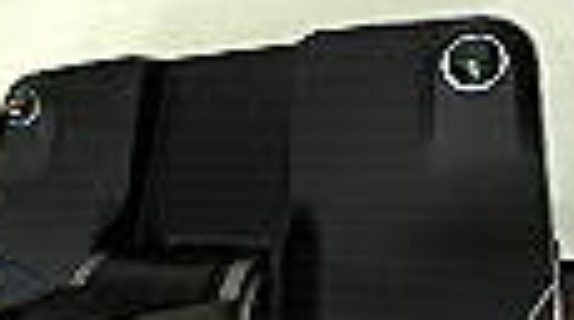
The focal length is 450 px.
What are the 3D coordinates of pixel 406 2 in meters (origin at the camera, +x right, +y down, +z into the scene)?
(0.192, -0.254, 0.745)

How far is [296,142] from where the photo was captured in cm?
45.3

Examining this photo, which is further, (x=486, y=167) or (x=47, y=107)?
(x=47, y=107)

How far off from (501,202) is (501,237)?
30 millimetres

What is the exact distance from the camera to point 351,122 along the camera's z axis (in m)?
0.444

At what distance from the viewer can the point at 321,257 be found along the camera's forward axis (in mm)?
420

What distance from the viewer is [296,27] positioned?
795mm

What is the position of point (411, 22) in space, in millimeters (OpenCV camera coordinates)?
(121, -133, 448)

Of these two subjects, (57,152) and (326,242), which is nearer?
(326,242)

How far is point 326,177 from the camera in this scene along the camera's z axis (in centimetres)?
43.7

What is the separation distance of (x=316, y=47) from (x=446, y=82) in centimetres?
13.3

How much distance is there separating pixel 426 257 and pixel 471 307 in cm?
5.4

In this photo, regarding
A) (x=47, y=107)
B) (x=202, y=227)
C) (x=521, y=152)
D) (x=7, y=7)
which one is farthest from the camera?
(x=7, y=7)

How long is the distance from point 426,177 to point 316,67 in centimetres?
15.5

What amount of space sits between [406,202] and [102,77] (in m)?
0.397

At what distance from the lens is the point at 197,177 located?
1.712ft

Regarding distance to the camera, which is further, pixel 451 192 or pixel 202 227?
pixel 202 227

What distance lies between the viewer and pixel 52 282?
0.515m

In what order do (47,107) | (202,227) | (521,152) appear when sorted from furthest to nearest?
(47,107) → (202,227) → (521,152)

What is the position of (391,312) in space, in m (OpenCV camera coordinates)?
(0.092, 0.135, 0.398)

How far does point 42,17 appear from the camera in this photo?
969 mm

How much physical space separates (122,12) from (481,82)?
0.739 meters

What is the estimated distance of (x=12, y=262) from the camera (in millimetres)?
524
